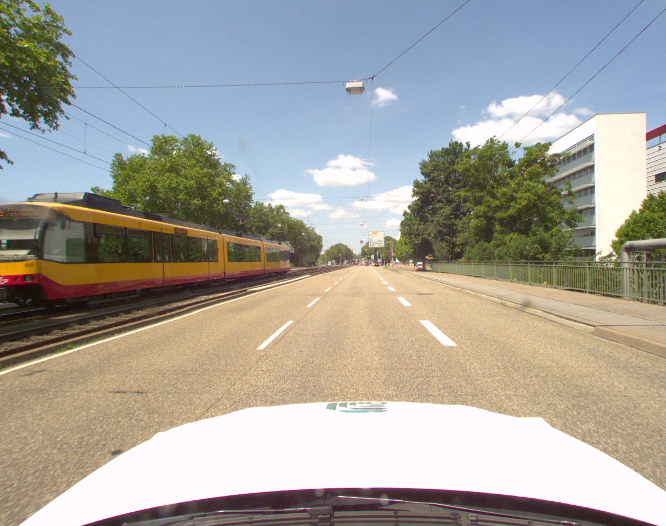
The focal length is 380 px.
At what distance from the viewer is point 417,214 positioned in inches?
1967

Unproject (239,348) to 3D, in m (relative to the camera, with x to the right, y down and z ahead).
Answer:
(-1.61, 1.48, 6.69)

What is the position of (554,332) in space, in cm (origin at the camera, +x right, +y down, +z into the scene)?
(469, 144, 770)

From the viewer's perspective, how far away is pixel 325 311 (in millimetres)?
11650

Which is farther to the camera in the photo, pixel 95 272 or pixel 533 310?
pixel 95 272

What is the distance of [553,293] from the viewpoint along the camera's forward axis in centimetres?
1375

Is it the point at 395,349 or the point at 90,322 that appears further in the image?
the point at 90,322

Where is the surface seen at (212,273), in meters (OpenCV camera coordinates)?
(-7.00, 0.61, 22.49)

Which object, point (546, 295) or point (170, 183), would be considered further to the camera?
point (170, 183)

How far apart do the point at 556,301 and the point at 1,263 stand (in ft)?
50.2

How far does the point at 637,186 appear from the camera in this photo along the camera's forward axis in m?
56.8

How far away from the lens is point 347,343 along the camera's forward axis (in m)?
6.88

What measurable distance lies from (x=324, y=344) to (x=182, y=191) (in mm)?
40261

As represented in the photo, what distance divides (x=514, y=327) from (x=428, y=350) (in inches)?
124

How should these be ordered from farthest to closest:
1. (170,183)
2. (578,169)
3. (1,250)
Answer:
(578,169) > (170,183) > (1,250)

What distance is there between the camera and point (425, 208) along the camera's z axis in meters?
46.4

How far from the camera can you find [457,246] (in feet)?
139

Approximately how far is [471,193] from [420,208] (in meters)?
6.86

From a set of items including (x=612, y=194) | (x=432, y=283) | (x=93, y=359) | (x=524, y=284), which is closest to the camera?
(x=93, y=359)

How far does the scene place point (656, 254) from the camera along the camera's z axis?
34.0 meters

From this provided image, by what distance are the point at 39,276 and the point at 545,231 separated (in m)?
31.1

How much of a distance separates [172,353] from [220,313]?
477 centimetres

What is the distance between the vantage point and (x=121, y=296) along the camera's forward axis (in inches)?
583
